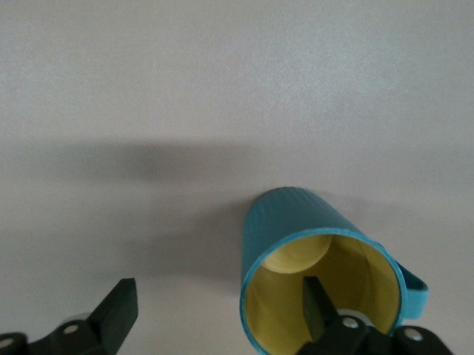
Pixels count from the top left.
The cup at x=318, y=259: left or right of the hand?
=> Relative to the end effector, the cup at x=318, y=259 falls on the right.
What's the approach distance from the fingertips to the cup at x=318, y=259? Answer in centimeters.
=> Along where the gripper points, the separation between its tips and the cup at x=318, y=259 is 6.5 centimeters.
